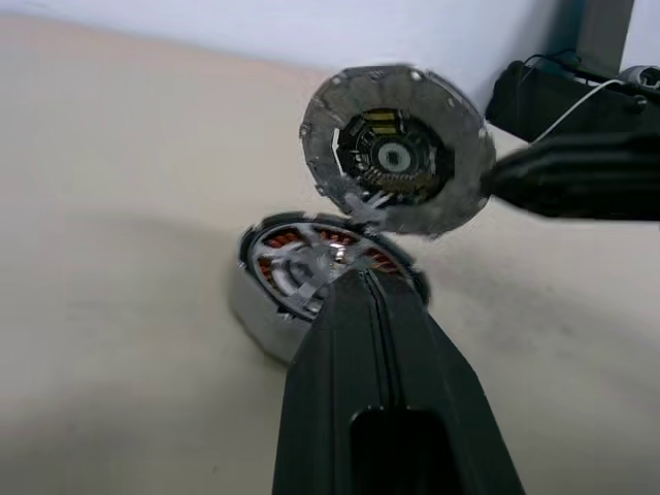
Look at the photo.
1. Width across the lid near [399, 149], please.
Approx. 7.8 centimetres.
